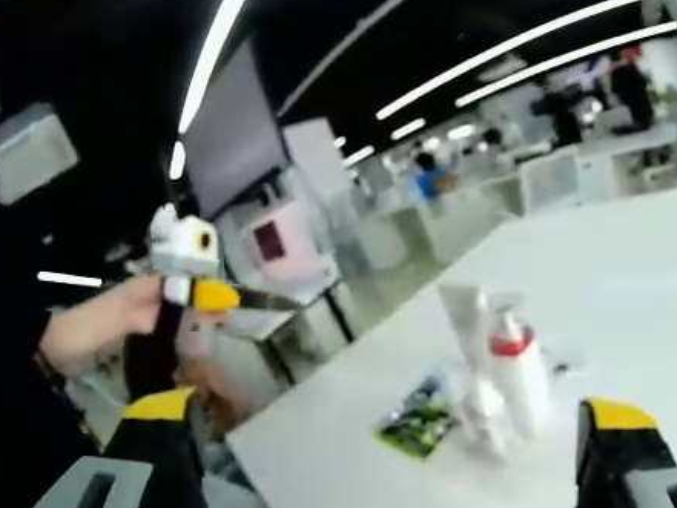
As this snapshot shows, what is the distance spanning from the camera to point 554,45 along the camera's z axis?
10.886 ft

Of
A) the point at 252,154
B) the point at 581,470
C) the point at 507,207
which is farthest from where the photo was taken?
the point at 507,207

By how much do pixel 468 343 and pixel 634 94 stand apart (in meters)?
4.195

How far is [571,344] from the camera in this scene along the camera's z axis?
0.363 metres

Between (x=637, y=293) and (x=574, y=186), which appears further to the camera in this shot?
(x=574, y=186)

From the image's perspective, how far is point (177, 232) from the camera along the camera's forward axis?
13.75 inches

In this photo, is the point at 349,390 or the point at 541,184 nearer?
the point at 349,390

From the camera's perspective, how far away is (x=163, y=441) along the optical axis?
0.075m

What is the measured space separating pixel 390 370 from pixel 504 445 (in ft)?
1.029

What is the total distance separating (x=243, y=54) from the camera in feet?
2.168

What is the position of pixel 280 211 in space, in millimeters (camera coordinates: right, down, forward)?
(-164, -118, 896)

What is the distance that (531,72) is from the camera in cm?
378.3

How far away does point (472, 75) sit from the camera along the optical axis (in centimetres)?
440.2

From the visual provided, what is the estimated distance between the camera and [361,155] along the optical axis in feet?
18.577

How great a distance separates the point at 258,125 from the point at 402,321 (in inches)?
22.24

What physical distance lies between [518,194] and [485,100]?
10.271 feet

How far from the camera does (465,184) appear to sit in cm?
274.4

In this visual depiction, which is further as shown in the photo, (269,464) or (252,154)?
(252,154)

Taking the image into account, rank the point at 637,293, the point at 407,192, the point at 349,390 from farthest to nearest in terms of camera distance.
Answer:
the point at 407,192, the point at 349,390, the point at 637,293

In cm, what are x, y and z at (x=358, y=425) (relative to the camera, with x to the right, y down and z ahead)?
(2.2, 26.0, 44.6)

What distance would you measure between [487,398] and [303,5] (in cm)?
319.3

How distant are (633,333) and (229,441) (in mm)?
712

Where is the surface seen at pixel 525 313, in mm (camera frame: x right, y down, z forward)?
(331, 110, 508)
